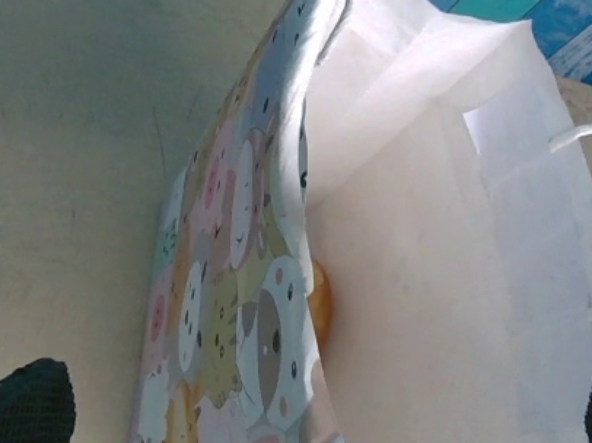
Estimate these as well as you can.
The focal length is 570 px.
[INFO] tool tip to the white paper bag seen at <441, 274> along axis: 18.4 cm
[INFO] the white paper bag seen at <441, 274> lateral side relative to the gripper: Right
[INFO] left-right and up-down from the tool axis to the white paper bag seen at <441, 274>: 6.1 cm to the right; 10.9 cm down
